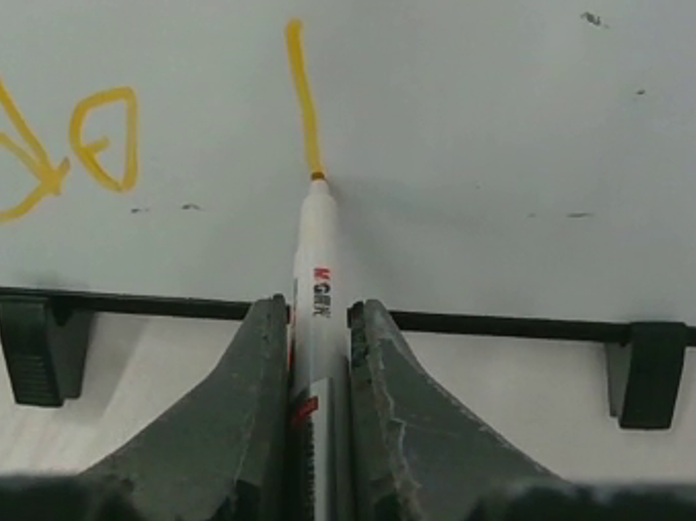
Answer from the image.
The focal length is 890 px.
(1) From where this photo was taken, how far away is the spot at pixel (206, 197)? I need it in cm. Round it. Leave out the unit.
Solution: 22
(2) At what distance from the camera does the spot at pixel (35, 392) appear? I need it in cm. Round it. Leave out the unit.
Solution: 23
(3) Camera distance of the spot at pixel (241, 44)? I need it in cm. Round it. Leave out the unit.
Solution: 20
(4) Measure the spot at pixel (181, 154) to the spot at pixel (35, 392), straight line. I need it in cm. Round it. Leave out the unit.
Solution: 8
